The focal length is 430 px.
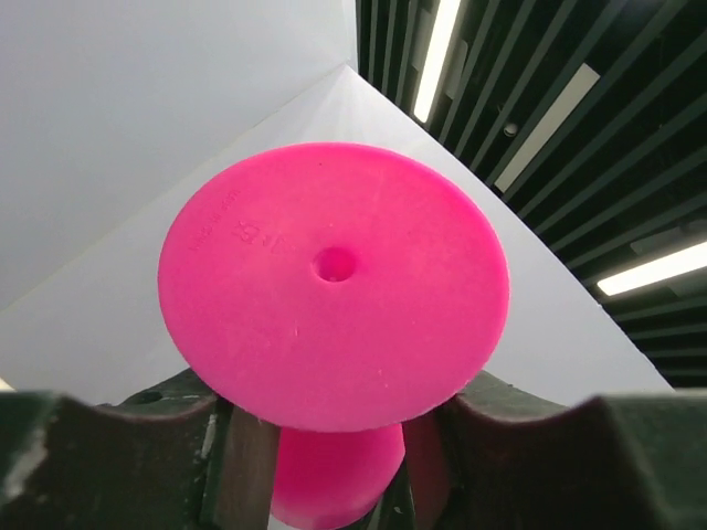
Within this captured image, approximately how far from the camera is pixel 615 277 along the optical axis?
2.649 m

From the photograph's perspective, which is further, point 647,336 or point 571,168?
point 647,336

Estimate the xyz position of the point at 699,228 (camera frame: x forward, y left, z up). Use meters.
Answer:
(2.024, -1.679, 0.190)

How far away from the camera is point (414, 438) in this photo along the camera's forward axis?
0.288 ft

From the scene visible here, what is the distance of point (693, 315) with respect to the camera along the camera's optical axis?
2389 millimetres

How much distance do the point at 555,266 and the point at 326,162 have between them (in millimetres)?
704

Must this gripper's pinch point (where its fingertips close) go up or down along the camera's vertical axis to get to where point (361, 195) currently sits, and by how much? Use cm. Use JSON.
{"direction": "up", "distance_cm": 3.4}

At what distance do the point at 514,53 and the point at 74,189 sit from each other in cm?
237.7

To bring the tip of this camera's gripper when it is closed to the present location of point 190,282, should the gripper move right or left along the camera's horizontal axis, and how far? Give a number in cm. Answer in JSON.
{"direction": "left", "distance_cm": 2.9}

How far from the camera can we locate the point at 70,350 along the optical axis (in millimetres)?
745

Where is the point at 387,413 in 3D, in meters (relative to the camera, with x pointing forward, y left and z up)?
(0.076, -0.007, -0.026)

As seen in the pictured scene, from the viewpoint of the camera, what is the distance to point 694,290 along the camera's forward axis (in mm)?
2294

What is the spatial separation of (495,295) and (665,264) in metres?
2.780

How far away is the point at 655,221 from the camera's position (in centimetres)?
218.2

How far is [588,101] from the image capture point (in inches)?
80.85

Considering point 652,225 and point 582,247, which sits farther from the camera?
point 582,247

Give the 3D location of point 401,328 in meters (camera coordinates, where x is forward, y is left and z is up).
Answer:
(0.082, -0.011, -0.011)

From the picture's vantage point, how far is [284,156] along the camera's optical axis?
95 mm

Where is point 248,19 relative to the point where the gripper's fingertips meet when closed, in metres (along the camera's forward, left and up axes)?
(0.486, 0.143, 0.388)

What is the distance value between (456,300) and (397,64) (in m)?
3.815

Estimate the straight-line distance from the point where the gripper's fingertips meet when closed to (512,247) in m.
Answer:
0.632

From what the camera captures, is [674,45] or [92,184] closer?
[92,184]

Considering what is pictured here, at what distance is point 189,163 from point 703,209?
2.236 metres

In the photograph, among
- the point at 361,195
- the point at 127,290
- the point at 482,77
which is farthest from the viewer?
the point at 482,77

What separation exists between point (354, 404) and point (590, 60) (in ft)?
7.728

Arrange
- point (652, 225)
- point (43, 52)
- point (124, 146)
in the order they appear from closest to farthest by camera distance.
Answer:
point (43, 52), point (124, 146), point (652, 225)

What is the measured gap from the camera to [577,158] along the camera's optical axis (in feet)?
7.678
